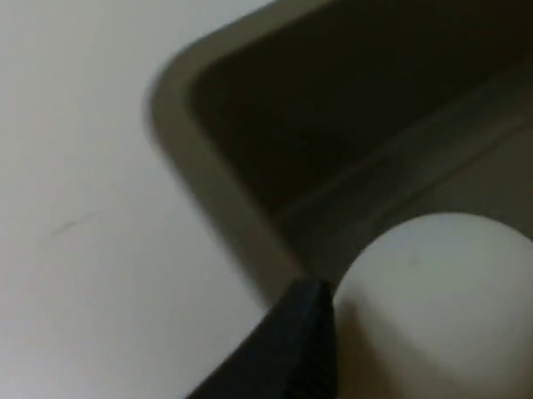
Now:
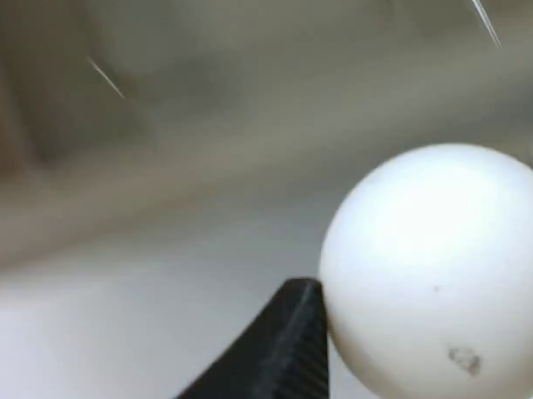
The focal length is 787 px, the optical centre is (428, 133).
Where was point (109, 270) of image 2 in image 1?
out of view
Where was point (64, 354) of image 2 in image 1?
out of view
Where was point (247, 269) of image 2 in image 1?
out of view
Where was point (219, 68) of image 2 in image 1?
out of view
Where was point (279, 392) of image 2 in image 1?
on the gripper
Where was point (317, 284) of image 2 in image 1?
on the gripper
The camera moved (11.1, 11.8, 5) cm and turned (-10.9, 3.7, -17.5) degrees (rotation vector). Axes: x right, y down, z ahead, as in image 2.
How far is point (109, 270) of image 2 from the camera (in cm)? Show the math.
Same point in image 1: out of view, so can't triangulate
Depth ≈ 23.4 cm
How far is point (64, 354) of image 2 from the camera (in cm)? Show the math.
Same point in image 1: out of view, so can't triangulate
Depth ≈ 22.3 cm
